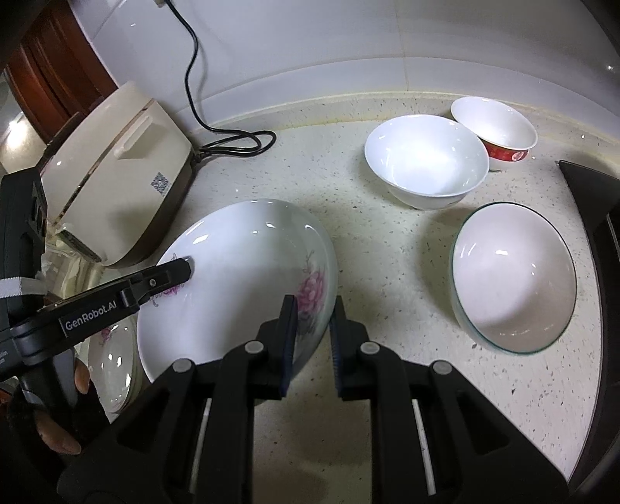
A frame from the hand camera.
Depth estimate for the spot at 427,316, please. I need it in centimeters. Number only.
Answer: 16.8
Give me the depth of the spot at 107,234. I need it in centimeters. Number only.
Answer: 22.2
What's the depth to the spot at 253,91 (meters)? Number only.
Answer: 0.313
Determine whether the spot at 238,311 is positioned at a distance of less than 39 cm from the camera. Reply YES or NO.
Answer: YES
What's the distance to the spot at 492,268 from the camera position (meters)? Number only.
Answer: 0.166
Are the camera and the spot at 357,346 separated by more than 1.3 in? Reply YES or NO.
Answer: YES
